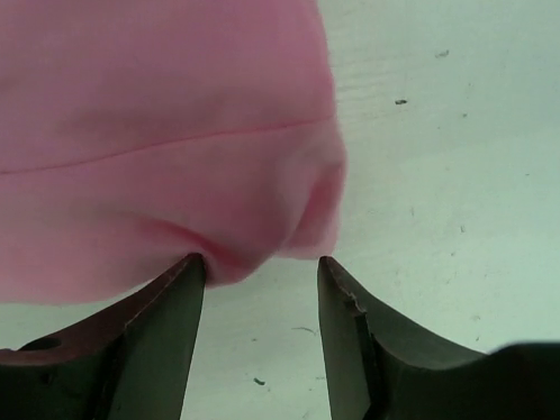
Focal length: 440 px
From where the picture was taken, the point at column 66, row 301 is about 0.187 metres away.
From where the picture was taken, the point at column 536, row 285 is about 0.233 metres away.
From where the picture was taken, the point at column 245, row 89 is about 0.152 metres away.
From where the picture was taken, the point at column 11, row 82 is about 0.139 metres away.
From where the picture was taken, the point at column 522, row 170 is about 0.191 metres away.
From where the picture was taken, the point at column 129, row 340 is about 0.078 metres away.
